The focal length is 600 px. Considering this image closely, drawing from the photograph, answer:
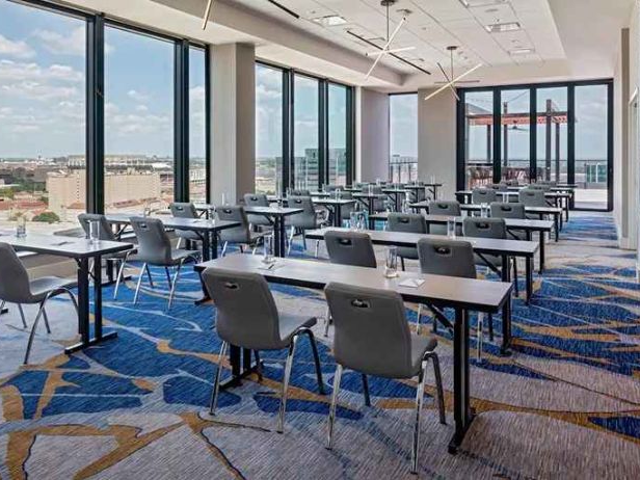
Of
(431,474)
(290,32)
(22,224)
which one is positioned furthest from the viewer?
(290,32)

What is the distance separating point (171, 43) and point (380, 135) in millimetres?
8170

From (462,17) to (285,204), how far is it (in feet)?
13.5

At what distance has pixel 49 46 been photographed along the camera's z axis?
294 inches

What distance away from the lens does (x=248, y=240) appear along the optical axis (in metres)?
7.38

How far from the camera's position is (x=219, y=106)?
998 cm

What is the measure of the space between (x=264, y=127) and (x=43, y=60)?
5120mm

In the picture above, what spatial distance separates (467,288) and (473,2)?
22.3ft

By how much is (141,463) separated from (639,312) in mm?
4568

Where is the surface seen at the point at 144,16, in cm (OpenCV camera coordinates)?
(-233, -298, 801)

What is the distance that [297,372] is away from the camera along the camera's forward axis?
12.9 ft

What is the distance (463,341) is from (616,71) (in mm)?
10673

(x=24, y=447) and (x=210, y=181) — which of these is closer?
(x=24, y=447)

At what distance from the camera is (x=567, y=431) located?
10.1 ft

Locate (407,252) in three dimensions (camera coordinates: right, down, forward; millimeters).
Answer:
(862, 127, 5837)

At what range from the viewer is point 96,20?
7919 mm

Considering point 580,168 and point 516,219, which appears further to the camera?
point 580,168

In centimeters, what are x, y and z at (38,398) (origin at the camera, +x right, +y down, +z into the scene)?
(-167, 94, 358)

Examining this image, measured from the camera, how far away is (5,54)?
6.96 metres

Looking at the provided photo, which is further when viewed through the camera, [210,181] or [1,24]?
[210,181]

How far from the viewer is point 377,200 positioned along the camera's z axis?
1148 cm

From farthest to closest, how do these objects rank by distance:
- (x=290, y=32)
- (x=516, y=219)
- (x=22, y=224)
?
(x=290, y=32) > (x=516, y=219) > (x=22, y=224)

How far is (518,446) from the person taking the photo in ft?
9.56
